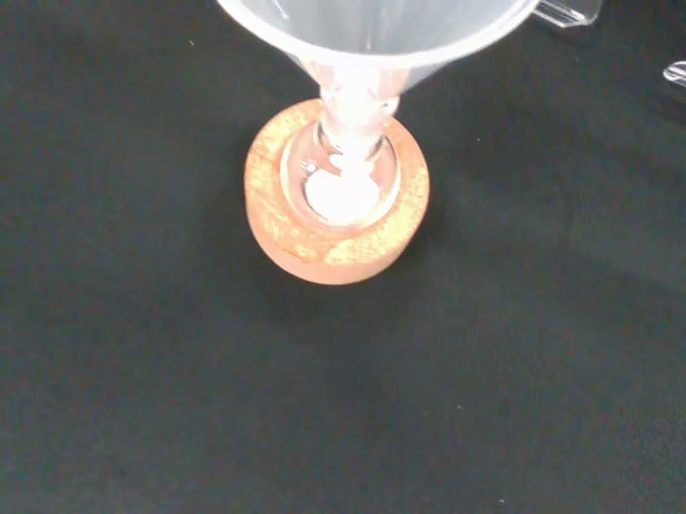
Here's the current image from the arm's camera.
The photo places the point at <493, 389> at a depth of 290 mm.
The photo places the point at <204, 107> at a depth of 313 mm.
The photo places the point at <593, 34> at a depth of 354 mm.
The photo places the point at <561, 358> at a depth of 298 mm.
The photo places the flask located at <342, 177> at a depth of 265 mm.
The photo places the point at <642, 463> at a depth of 289 mm.
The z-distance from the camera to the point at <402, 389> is 285 mm.
